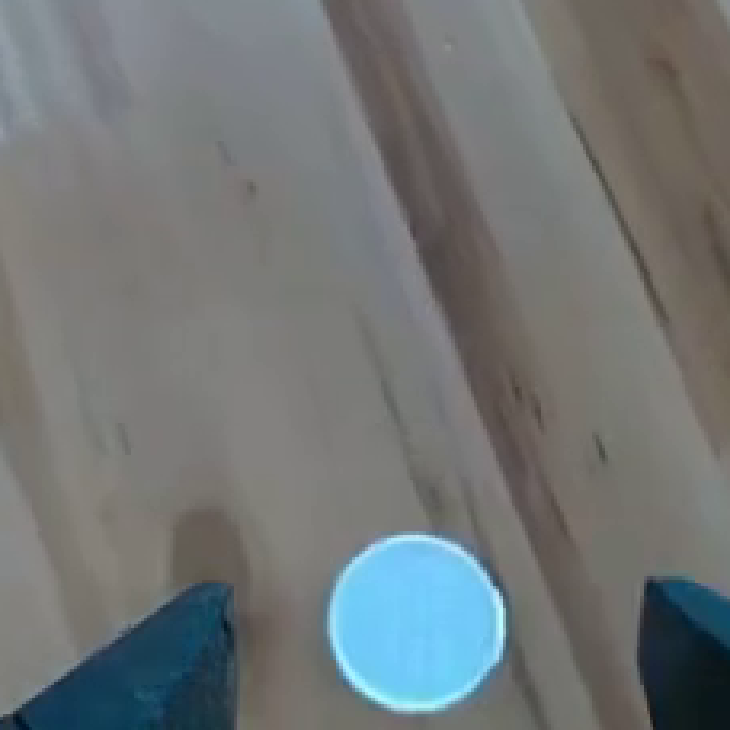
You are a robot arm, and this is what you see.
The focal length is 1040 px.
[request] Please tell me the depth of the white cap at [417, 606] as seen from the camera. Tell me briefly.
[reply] About 6.1 in.
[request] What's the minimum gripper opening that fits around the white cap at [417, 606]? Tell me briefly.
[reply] Maybe 1.0 in.
